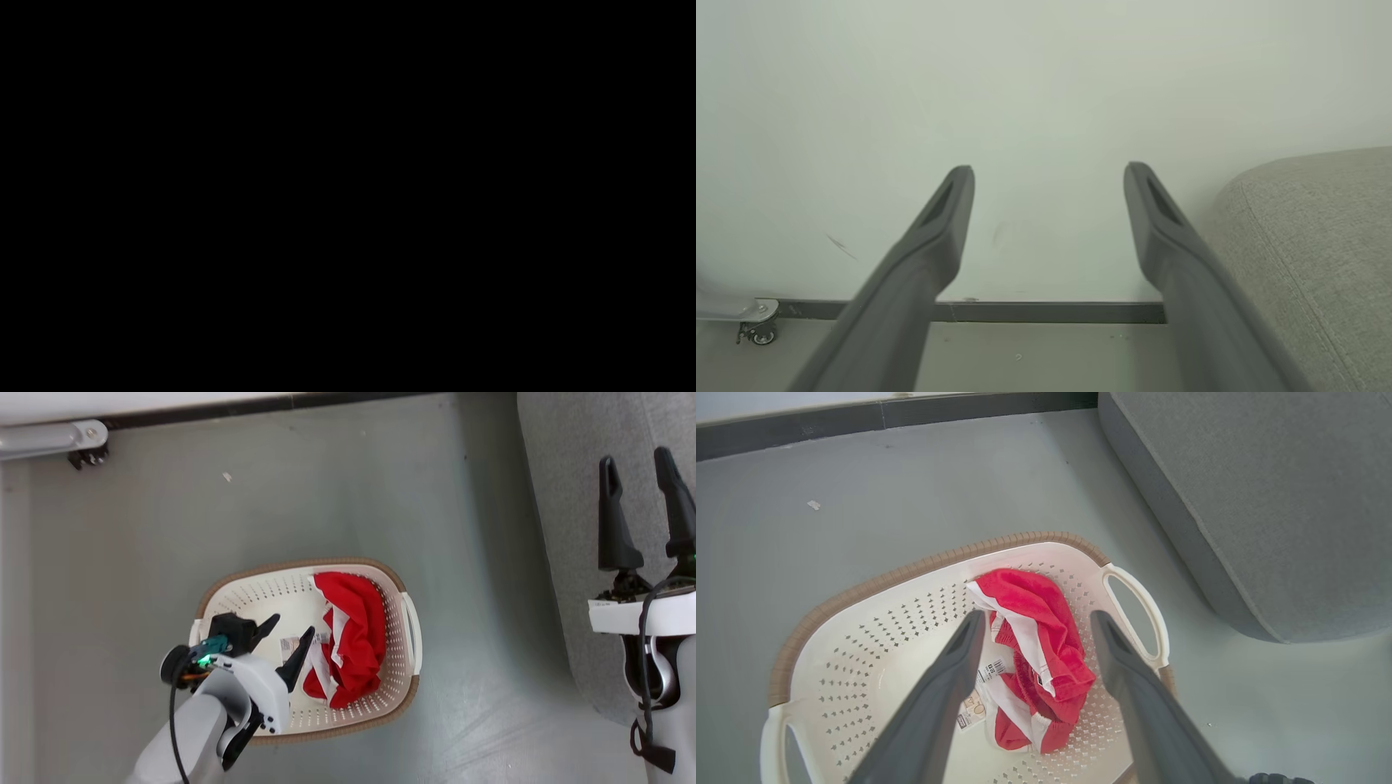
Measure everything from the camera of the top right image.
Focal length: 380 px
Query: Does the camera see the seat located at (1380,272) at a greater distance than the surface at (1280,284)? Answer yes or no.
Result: No
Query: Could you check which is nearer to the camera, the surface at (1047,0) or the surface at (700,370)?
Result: surface at (1047,0)
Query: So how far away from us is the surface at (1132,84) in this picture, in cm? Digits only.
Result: 41.1
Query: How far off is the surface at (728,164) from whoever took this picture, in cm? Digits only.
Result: 52.7
